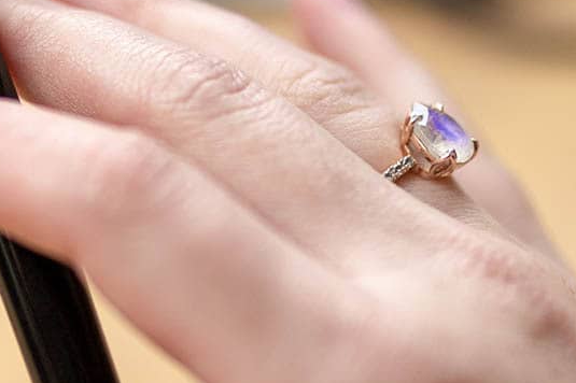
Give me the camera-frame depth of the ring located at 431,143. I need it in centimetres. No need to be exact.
29 cm

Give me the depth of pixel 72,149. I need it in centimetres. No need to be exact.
24 cm

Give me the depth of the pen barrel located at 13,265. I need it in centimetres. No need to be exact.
25 cm

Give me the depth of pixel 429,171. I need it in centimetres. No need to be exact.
29 cm

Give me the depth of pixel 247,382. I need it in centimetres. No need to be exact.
23 cm

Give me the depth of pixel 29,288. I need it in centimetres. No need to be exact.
25 cm

